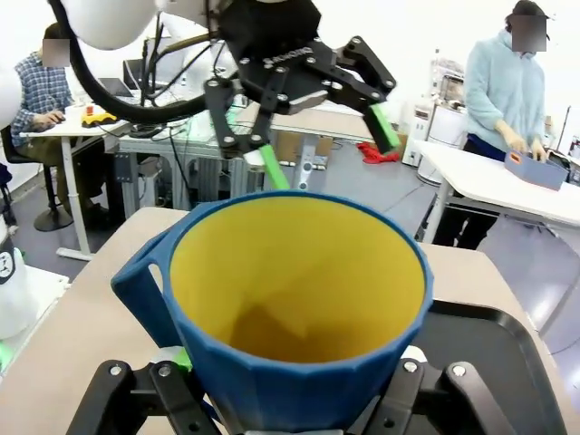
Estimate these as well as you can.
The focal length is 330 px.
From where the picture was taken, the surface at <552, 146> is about 315.3 centimetres away.
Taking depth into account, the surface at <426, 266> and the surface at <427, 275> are 0.3 centimetres apart.
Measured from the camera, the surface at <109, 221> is 203.1 centimetres away.
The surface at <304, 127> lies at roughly 116.7 centimetres from the camera.
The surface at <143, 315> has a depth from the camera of 10.9 centimetres.
